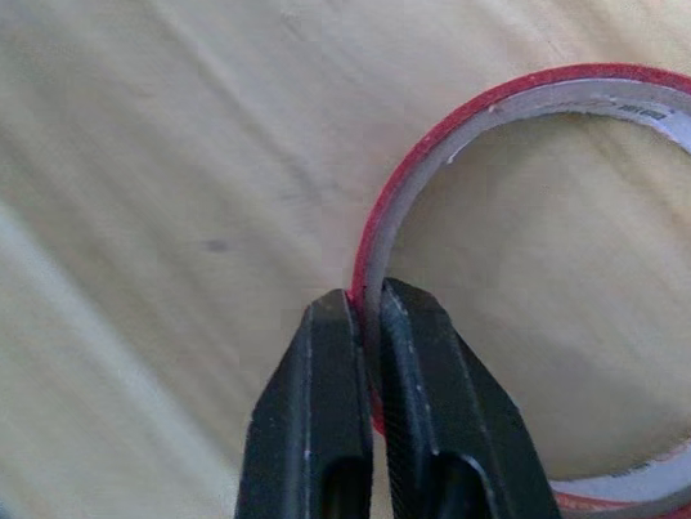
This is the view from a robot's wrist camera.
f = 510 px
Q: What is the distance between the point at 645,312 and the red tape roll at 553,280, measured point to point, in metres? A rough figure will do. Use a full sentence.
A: The direct distance between the point at 645,312 and the red tape roll at 553,280 works out to 0.02 m.
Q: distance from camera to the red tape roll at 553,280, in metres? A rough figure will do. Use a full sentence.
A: Along the camera's viewing axis, the red tape roll at 553,280 is 0.11 m out.
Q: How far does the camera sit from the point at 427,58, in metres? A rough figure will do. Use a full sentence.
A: The distance between the lens and the point at 427,58 is 0.11 m.
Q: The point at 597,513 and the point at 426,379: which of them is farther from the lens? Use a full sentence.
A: Between the point at 597,513 and the point at 426,379, the greater distance from the camera belongs to the point at 597,513.
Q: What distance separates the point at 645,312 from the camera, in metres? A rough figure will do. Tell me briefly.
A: The camera depth at the point at 645,312 is 0.11 m.
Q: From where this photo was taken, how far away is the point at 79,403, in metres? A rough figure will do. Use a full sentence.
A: The camera sees the point at 79,403 at a depth of 0.10 m.
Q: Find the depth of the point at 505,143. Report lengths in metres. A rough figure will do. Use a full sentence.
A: The estimated depth of the point at 505,143 from the camera is 0.10 m.
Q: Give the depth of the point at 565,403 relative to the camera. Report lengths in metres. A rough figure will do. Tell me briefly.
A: The point at 565,403 sits 0.11 m from the camera.
